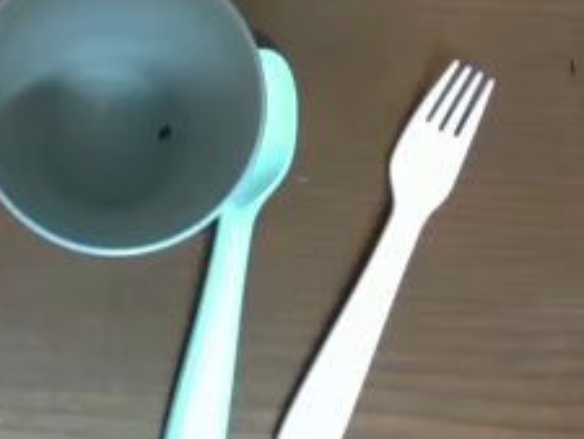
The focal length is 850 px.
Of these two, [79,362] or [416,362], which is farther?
[416,362]

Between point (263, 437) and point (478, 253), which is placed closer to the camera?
point (263, 437)

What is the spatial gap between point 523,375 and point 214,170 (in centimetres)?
16.0

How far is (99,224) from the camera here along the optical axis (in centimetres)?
25.0

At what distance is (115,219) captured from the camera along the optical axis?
0.265 metres

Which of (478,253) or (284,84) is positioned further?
(478,253)

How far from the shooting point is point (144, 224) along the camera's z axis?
0.246 meters

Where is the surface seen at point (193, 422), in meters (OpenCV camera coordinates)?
(-0.035, 0.072, 0.292)

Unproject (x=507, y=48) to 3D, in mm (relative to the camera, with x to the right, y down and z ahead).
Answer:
(80, -64, 333)

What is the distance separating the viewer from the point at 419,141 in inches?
12.52

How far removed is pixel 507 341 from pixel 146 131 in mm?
158

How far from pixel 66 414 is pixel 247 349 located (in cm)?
6.8

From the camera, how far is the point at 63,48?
0.841ft

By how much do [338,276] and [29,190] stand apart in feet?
0.395

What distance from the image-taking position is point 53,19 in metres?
0.235

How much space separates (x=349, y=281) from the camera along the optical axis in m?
0.313

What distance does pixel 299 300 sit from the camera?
308 mm

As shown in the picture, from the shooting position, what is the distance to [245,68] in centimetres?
22.5

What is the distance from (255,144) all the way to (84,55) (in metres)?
0.083

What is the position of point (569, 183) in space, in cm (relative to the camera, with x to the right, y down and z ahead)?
(10.6, -1.3, 33.7)

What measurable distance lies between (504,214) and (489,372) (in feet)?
0.199
